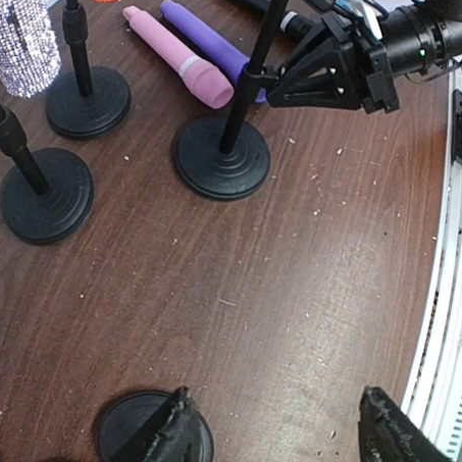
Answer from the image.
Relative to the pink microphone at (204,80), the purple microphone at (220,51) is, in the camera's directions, 1.2 cm right, 5.8 cm up and 3.3 cm forward.
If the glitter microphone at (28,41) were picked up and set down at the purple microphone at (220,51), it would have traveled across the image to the right.
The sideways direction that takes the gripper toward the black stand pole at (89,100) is left.
